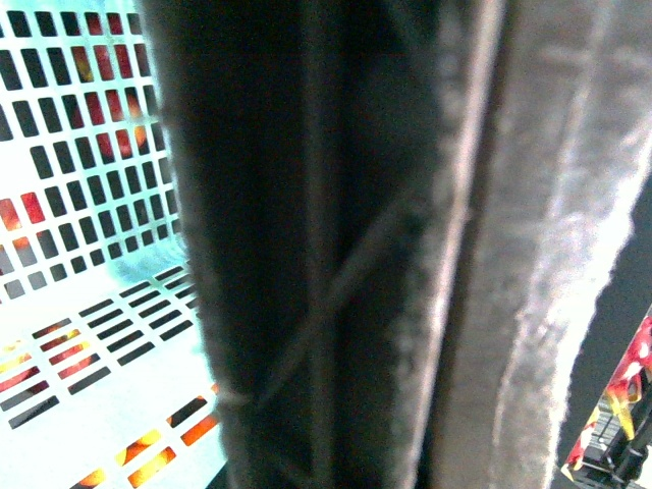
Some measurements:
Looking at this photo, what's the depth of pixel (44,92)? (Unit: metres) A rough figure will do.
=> 0.23
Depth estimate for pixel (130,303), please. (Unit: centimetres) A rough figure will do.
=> 27
